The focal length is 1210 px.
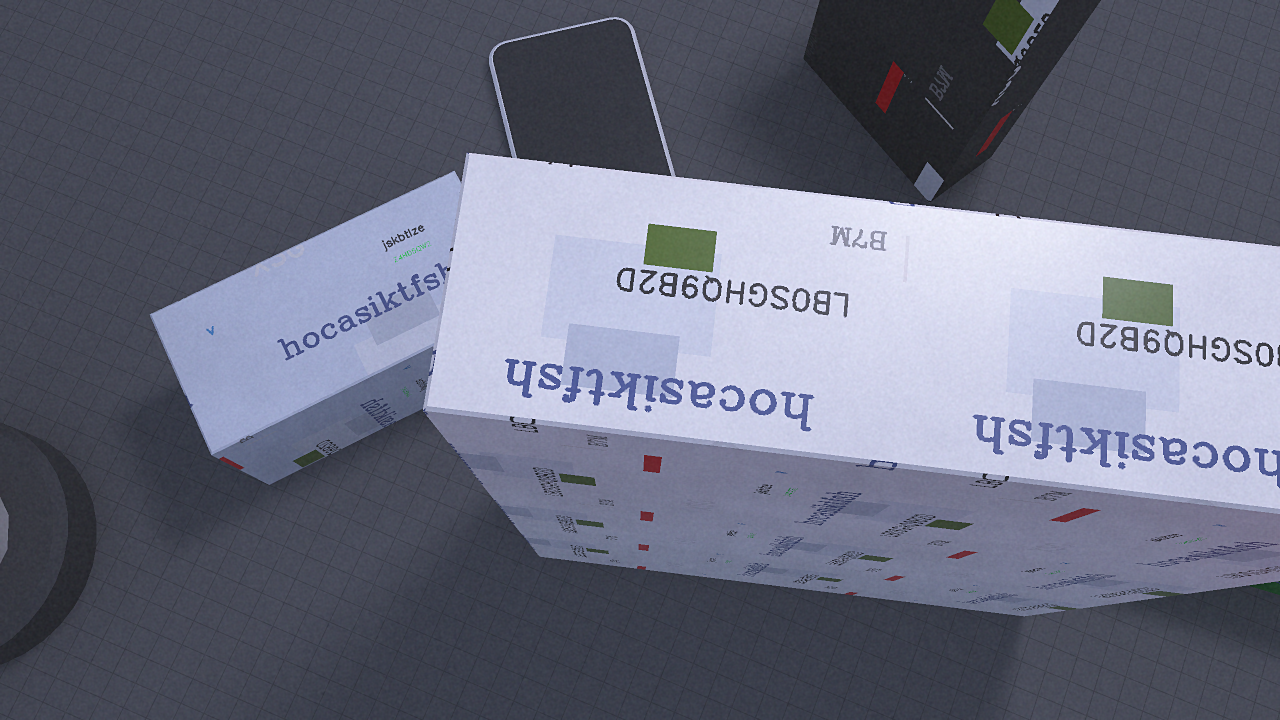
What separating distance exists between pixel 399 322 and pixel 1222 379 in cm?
30.9

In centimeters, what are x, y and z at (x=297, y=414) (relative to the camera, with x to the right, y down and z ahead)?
(-12.9, 2.1, 45.4)

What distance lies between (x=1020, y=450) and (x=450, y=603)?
334 mm

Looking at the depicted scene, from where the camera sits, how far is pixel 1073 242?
233mm

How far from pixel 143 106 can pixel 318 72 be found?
0.271 ft

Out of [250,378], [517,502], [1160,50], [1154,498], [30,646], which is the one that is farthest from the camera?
[1160,50]

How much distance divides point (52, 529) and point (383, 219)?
18.1 cm

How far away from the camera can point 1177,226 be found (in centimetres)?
55.3

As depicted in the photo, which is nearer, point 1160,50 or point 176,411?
point 176,411

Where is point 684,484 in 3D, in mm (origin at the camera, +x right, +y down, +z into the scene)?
(10, 28, 273)

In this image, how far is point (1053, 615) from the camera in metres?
0.51

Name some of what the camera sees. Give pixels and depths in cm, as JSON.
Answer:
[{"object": "box", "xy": [860, 390], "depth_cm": 22.6}]

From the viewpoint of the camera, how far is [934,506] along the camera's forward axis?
260 mm

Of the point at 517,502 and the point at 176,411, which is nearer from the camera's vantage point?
the point at 517,502

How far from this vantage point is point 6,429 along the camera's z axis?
0.49 m

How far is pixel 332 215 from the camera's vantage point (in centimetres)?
55.2

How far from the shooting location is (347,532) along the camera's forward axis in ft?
1.69

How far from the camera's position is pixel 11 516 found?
48.2 cm
